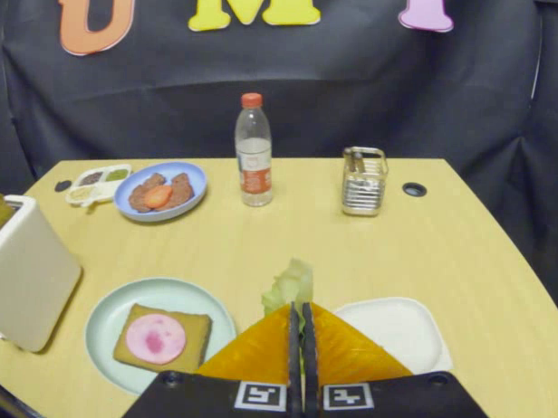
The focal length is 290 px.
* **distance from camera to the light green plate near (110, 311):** 13 inches
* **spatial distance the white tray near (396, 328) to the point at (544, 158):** 30 inches
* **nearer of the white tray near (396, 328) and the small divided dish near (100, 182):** the white tray
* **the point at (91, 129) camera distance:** 30 inches
